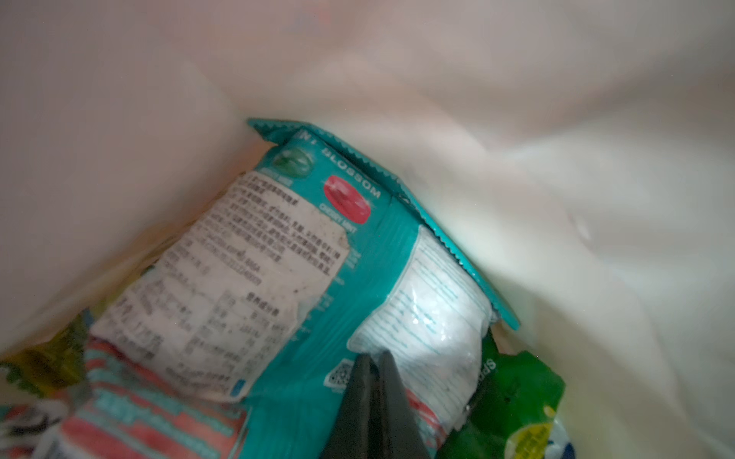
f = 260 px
<question>How far does the teal snack packet seen at column 317, row 246 lie from the point of view of this shot?
A) 0.089 meters
B) 0.024 meters
C) 0.047 meters
D) 0.171 meters</question>
<answer>A) 0.089 meters</answer>
<question>How far does point column 445, row 311 lie from the point of view of this shot?
A) 0.099 meters
B) 0.052 meters
C) 0.190 meters</question>
<answer>A) 0.099 meters</answer>
<question>How far does point column 343, row 210 lie from the point of view of this shot?
A) 0.096 meters
B) 0.199 meters
C) 0.411 meters
D) 0.046 meters</question>
<answer>A) 0.096 meters</answer>
